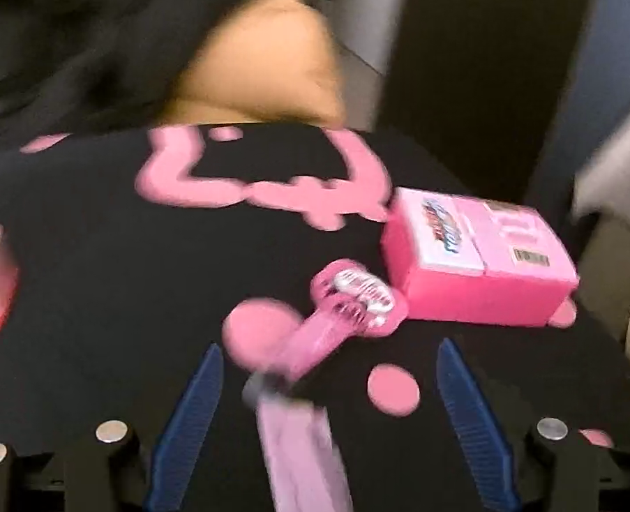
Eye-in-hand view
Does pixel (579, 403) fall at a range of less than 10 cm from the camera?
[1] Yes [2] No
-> 2
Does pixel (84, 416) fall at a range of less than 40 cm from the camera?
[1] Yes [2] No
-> 1
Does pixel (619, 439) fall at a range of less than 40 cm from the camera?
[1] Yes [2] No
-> 1
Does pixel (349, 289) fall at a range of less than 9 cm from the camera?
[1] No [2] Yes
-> 1
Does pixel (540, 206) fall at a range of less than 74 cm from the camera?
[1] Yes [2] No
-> 1
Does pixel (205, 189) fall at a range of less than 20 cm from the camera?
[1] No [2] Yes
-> 1
